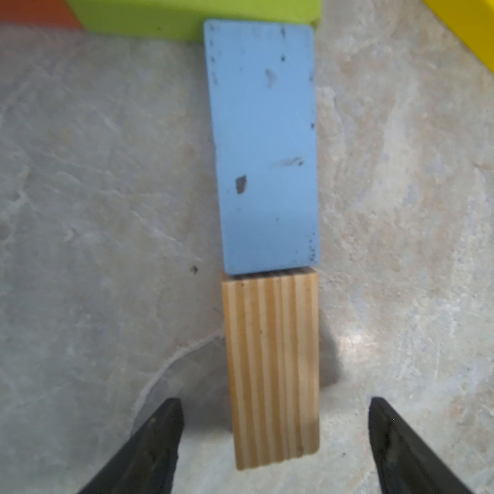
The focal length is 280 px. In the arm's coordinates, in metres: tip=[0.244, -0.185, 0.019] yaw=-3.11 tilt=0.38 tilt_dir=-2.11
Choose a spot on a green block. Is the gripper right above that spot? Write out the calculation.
Green block: pixel (194, 17)
Going straight down, the gripper lands at: (276, 407)
Error right in the image ≈ -0.022 m
Error up in the image ≈ 0.107 m
Image right, in the arm's axes = (cos(yaw), sin(yaw)) = (cos(-3.11), sin(-3.11)) = (-1.000, -0.032)
Image up, in the arm's axes = (-sin(yaw), cos(yaw)) = (0.032, -1.000)
Move = error right · image right + error up · image up = -0.022 · (-1.000, -0.032) + 0.107 · (0.032, -1.000) = (0.025, -0.106) m
Target = tip + move = (0.244, -0.185) + (0.025, -0.106) = (0.269, -0.291) m
Distance to move = √(0.025² + (-0.106)²) = 0.109 m
Lined up (within 0.02 m)? 0.109 ≥ 0.02, so no
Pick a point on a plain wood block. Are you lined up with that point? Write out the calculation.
Plain wood block: pixel (272, 367)
Going straight down, the gripper lands at: (276, 407)
Error right in the image ≈ -0.003 m
Error up in the image ≈ 0.018 m
Image right, in the arm's axes = (cos(yaw), sin(yaw)) = (cos(-3.11), sin(-3.11)) = (-1.000, -0.032)
Image up, in the arm's axes = (-sin(yaw), cos(yaw)) = (0.032, -1.000)
Move = error right · image right + error up · image up = -0.003 · (-1.000, -0.032) + 0.018 · (0.032, -1.000) = (0.004, -0.018) m
Target = tip + move = (0.244, -0.185) + (0.004, -0.018) = (0.248, -0.203) m
Distance to move = √(0.004² + (-0.018)²) = 0.018 m
Lined up (within 0.02 m)? 0.018 < 0.02, so yes
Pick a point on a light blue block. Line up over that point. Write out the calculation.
Light blue block: pixel (266, 145)
Going straight down, the gripper lands at: (276, 407)
Error right in the image ≈ -0.005 m
Error up in the image ≈ 0.079 m
Image right, in the arm's axes = (cos(yaw), sin(yaw)) = (cos(-3.11), sin(-3.11)) = (-1.000, -0.032)
Image up, in the arm's axes = (-sin(yaw), cos(yaw)) = (0.032, -1.000)
Move = error right · image right + error up · image up = -0.005 · (-1.000, -0.032) + 0.079 · (0.032, -1.000) = (0.008, -0.079) m
Target = tip + move = (0.244, -0.185) + (0.008, -0.079) = (0.252, -0.264) m
Distance to move = √(0.008² + (-0.079)²) = 0.079 m
Already lined up (within 0.02 m)? 0.079 ≥ 0.02, so no
